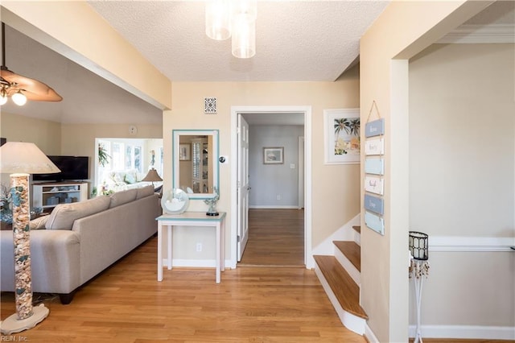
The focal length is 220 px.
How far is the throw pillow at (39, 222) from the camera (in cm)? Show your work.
Opposite edges: (30, 223), (49, 218)
True size ~ 19.8 cm
Apparent size = sqrt((49 - 30)**2 + (223 - 218)**2) = 20 px
Depth = focal length * true size / apparent size = 220 * 19.8 / 20 = 217.8 cm
